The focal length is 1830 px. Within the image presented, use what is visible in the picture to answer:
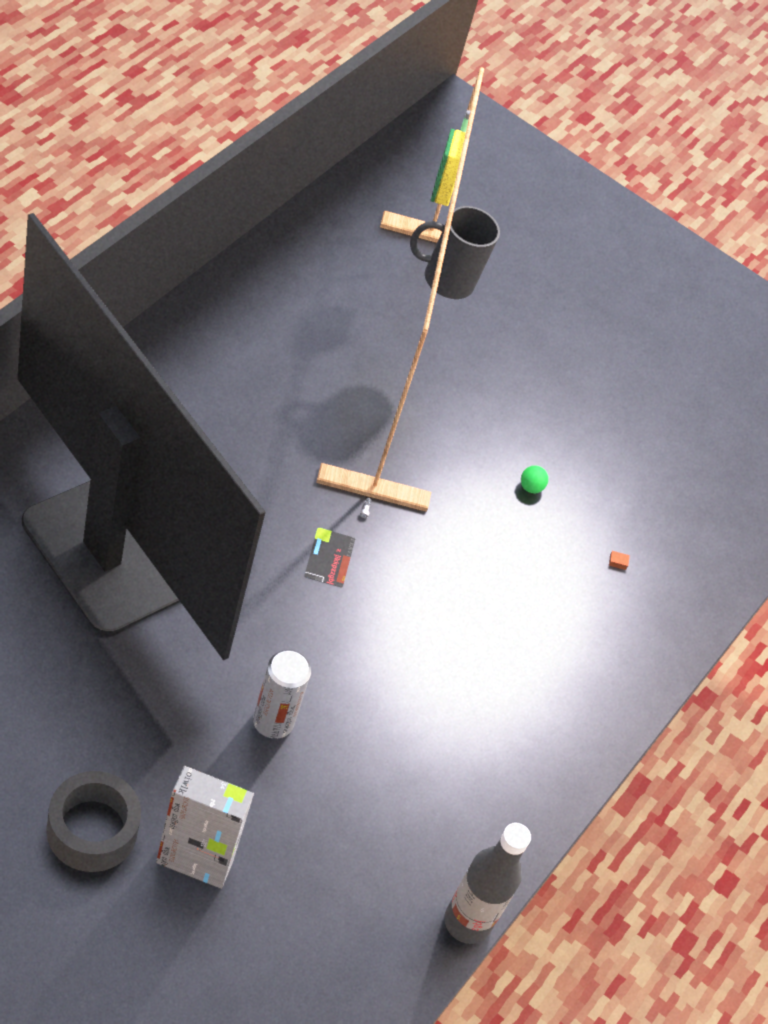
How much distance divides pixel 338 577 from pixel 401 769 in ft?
0.965

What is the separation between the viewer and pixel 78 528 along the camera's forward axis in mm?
2419

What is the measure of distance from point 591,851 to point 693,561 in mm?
953

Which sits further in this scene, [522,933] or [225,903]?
[522,933]

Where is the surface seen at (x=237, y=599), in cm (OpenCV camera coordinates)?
(-17.1, 10.2, 214.6)

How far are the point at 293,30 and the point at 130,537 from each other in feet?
8.143

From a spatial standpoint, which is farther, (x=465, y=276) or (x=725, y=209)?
(x=725, y=209)

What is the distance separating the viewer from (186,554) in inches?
87.23

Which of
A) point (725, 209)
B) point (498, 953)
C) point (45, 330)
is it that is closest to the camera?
point (45, 330)

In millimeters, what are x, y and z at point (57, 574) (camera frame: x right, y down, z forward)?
(-423, 81, 2373)

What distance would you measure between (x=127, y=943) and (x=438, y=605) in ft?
2.092

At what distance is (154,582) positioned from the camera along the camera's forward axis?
2.393m

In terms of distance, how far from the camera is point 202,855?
212.1cm

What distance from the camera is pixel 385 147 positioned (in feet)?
9.803

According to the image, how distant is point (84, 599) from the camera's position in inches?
92.77

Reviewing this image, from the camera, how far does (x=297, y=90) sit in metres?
4.448

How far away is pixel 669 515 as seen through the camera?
264.9cm
